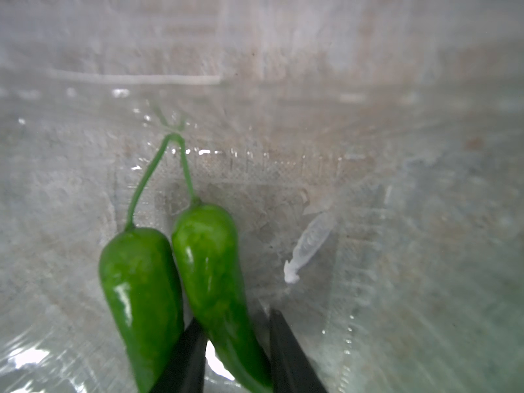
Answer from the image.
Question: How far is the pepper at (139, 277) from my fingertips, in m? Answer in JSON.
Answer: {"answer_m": 0.049}

